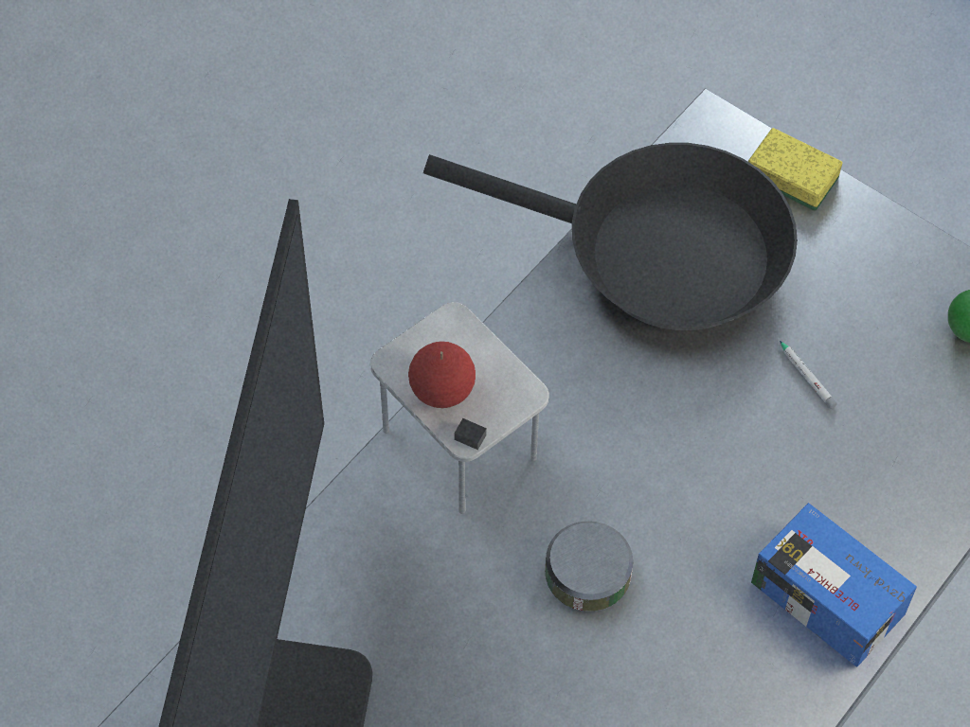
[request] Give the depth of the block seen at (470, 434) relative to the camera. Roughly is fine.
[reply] Roughly 2.0 metres from the viewpoint.
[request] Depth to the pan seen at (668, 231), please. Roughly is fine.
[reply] Looks like 2.3 metres.
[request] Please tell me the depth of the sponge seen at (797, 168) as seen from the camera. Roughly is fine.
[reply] Roughly 2.3 metres from the viewpoint.
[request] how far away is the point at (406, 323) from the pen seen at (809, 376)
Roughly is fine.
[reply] Just about 1.0 metres.
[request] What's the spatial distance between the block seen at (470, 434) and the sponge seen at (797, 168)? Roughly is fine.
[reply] I'd say 0.6 metres.
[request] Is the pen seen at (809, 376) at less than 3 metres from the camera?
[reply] yes
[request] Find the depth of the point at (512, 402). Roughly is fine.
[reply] Its depth is about 2.0 metres.
